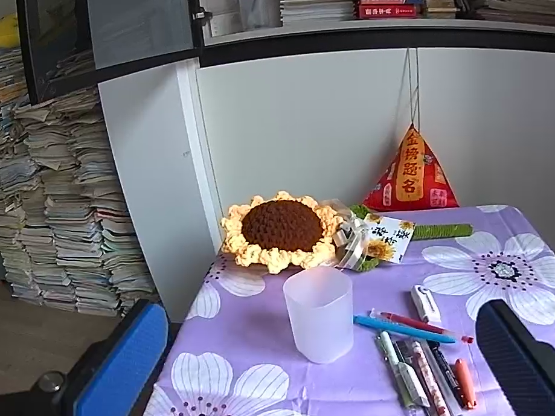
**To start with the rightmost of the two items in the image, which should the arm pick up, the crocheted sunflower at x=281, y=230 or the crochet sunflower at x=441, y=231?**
the crochet sunflower

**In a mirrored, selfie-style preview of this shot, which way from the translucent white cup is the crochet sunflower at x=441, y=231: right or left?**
left

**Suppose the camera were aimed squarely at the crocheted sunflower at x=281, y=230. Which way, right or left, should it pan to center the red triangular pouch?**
right

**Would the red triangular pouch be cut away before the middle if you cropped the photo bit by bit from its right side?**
yes

